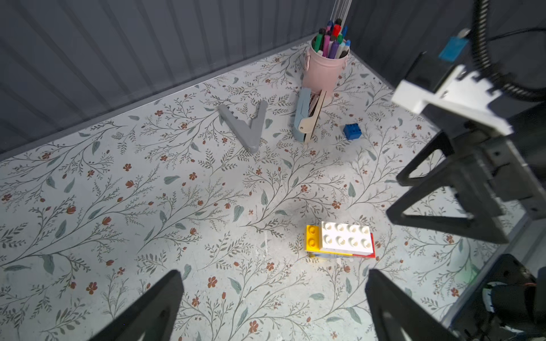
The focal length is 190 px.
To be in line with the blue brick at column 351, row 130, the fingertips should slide 0.19 m to the right.
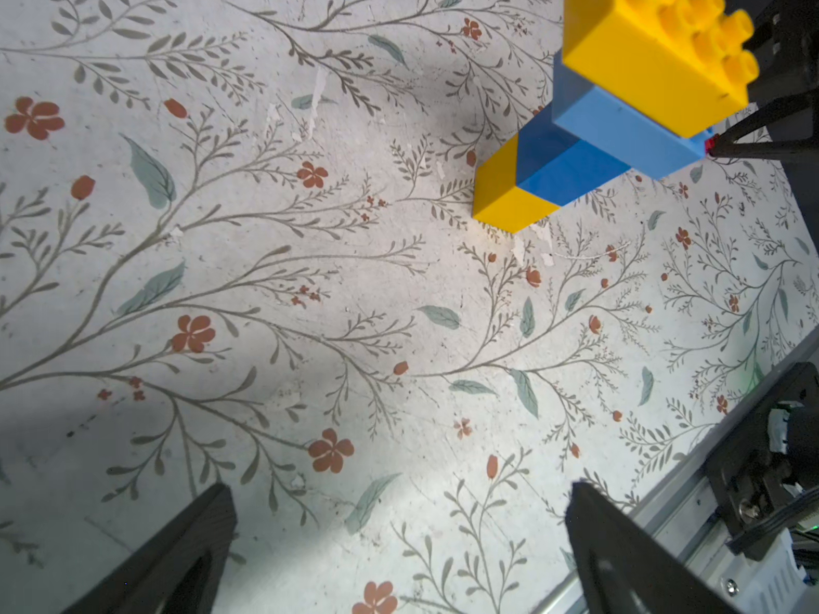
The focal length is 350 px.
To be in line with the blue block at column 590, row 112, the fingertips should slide 0.07 m to the right.
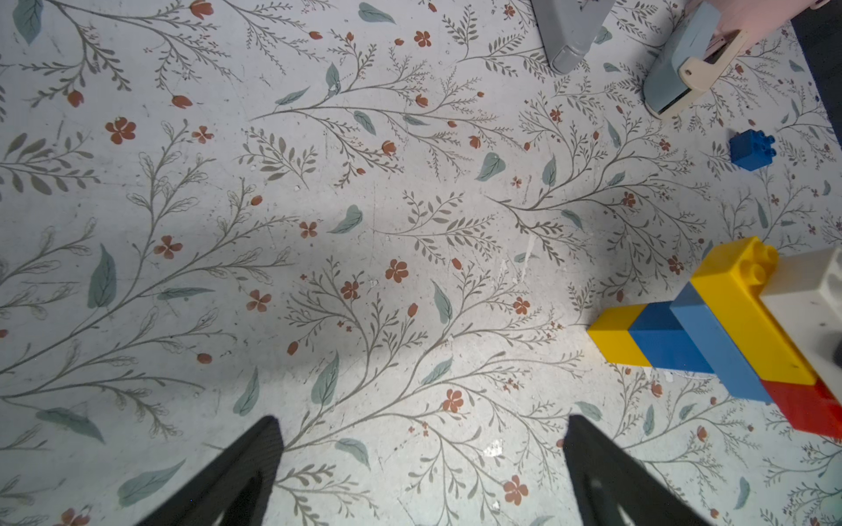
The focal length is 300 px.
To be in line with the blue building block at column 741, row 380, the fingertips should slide 0.18 m to the right.
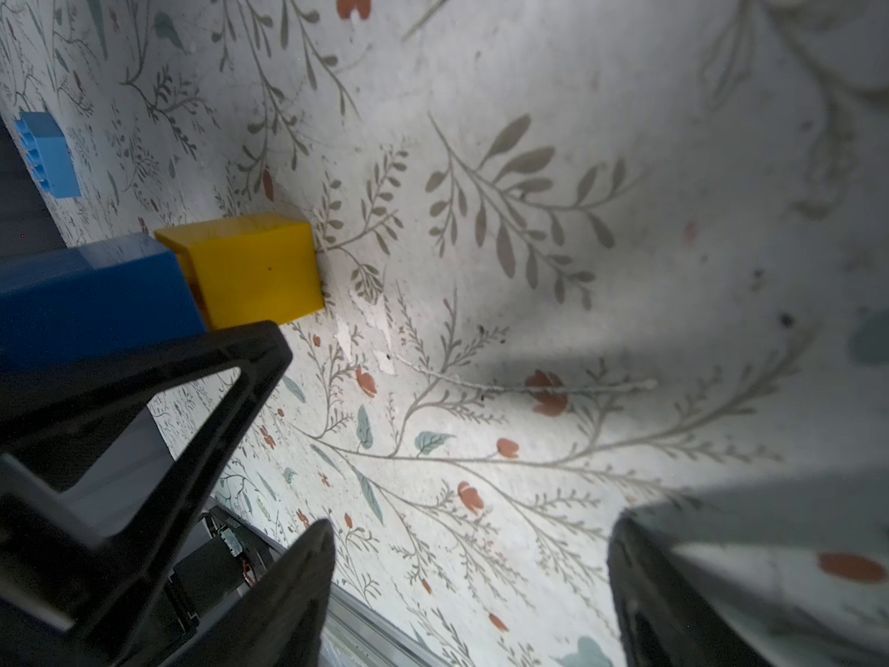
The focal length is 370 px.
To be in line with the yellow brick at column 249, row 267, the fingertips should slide 0.08 m to the left.
